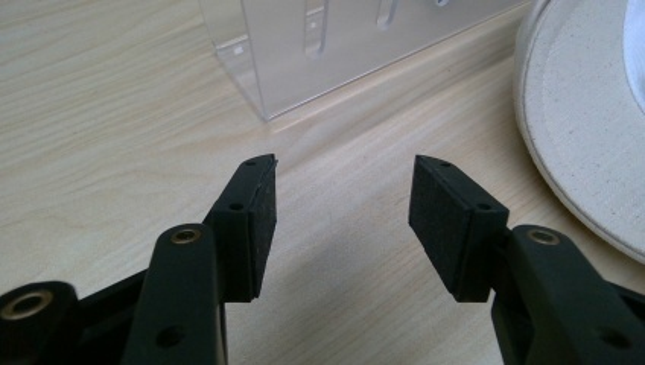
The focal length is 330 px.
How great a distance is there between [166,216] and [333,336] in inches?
3.23

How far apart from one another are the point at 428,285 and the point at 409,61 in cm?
12.4

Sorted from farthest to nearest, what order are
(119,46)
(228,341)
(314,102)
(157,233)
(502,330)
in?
(119,46), (314,102), (157,233), (228,341), (502,330)

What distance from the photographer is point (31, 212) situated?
136 mm

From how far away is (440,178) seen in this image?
9.0 cm

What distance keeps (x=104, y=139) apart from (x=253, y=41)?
92 millimetres

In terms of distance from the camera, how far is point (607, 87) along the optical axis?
0.459ft

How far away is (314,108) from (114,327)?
5.04 inches

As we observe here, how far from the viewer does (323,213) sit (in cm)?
13.8

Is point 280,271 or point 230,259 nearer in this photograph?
point 230,259

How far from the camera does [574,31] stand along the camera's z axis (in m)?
0.142

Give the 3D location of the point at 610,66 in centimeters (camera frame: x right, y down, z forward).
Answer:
(12.5, -5.0, 14.1)

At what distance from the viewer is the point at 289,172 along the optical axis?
0.148 m

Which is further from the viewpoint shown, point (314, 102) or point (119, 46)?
point (119, 46)

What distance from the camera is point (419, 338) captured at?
0.372 ft

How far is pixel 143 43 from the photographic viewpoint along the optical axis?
0.631 feet

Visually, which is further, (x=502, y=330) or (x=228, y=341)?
(x=228, y=341)

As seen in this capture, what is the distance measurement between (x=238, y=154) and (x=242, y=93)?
0.129ft

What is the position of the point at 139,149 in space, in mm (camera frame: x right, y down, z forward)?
(-85, -15, 153)

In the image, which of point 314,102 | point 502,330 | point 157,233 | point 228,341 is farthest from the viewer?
point 314,102

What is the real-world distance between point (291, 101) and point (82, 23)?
15.1cm

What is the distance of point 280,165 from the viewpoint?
5.91 inches

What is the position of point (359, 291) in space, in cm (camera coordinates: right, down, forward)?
(1.4, 4.0, 12.2)
